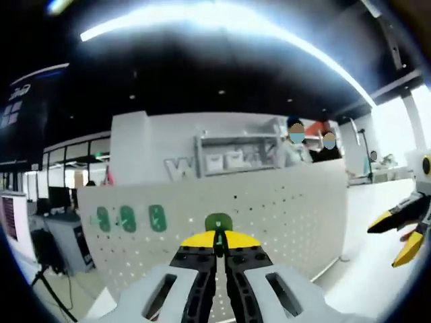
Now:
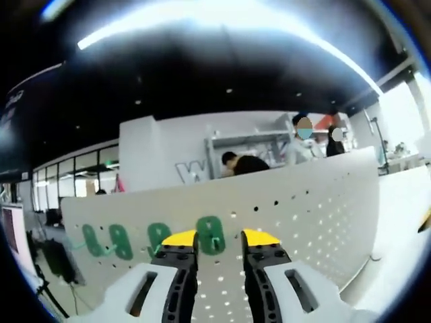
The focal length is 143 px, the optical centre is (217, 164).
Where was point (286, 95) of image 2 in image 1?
[277, 100]
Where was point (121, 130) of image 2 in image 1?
[114, 122]
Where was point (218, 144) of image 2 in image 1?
[206, 143]
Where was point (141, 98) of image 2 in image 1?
[136, 93]
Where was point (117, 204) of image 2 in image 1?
[130, 192]
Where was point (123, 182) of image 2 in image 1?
[113, 175]
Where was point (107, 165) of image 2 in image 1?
[96, 157]
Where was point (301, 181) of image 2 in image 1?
[256, 184]
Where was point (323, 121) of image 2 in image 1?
[312, 127]
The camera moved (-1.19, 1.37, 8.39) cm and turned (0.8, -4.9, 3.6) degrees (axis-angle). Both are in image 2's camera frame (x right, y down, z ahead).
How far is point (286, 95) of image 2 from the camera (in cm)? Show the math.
Match in image 1: (277, 100)
Lens distortion: too large to triangulate
Estimated depth: about 253.7 cm
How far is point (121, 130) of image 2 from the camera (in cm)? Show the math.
Match in image 1: (114, 122)
Lens distortion: too large to triangulate
Estimated depth: about 230.2 cm
